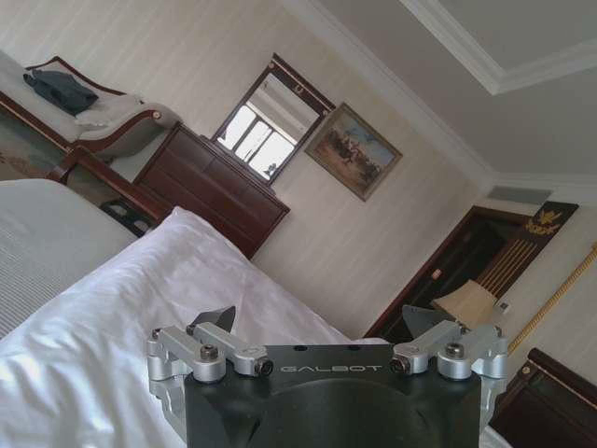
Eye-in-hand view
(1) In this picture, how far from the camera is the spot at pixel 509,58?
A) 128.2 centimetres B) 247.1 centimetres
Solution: B) 247.1 centimetres
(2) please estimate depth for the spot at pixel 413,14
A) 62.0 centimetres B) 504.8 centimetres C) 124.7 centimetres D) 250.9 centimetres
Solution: D) 250.9 centimetres
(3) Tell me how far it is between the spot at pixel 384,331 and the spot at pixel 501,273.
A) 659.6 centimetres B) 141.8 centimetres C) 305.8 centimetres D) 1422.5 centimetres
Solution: B) 141.8 centimetres
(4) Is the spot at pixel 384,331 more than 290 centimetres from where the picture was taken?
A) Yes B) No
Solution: A) Yes
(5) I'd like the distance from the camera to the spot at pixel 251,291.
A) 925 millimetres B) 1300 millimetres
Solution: B) 1300 millimetres
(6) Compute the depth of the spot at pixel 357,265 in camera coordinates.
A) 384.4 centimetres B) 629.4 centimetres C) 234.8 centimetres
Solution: A) 384.4 centimetres
